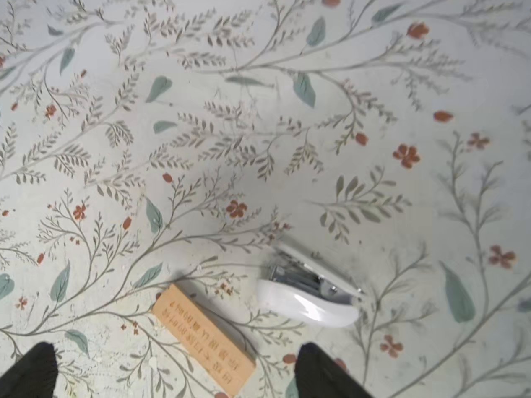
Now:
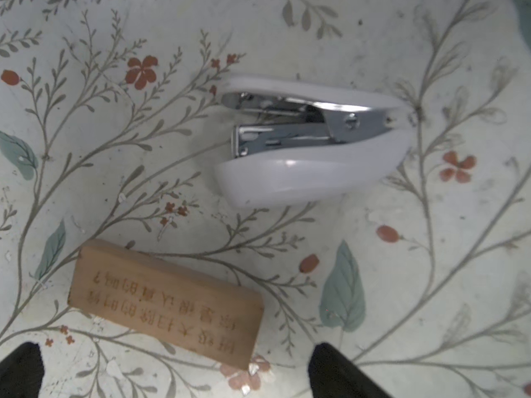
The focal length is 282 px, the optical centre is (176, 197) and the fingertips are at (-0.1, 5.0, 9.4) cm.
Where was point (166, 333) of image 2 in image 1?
[197, 353]
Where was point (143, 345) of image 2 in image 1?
[176, 357]
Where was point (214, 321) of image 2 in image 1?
[225, 359]
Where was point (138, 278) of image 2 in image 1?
[194, 315]
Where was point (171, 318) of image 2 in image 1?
[203, 346]
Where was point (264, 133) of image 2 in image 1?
[288, 273]
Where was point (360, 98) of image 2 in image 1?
[339, 283]
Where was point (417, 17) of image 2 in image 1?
[391, 255]
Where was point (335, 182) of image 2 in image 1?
[317, 319]
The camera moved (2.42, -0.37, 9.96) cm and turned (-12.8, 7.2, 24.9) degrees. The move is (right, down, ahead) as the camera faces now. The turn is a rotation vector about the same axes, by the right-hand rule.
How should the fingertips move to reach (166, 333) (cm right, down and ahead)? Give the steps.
Same point in image 1: (197, 353)
Lens distortion: small, but non-square pixels can throw off triangulation
Depth: about 10.9 cm
Right of the camera: about -0.4 cm
Down from the camera: about 4.9 cm
From the fingertips = (right, down, depth) - fingertips = (-0.4, 4.9, 10.9) - (-0.1, 5.0, 9.4) = (-0.3, -0.1, 1.5) cm
Would closing now pinch that exact spot? maybe
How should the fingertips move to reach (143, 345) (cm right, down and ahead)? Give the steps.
Same point in image 1: (176, 357)
Lens distortion: small
Corrected for the turn = (176, 357) rotated by (12.8, -7.2, -24.9) degrees = (191, 277)
Parallax in y = 277 - 345 = -68 px
Pixels from centre = 277 - 197 = 80 px
Depth = (focal length * move down - pixels from centre * move ahead) / parallax = (282 * (-0.37) - 80 * 9.96) / (-68) = (-104.34 - 796.8) / (-68) = -901.14 / (-68) = 13.3 cm
Right of the camera: about -1.5 cm
Down from the camera: about 6.5 cm
From the fingertips = (right, down, depth) - fingertips = (-1.5, 6.5, 13.3) - (-0.1, 5.0, 9.4) = (-1.4, 1.5, 3.9) cm
Would closing now pinch that exact spot? no
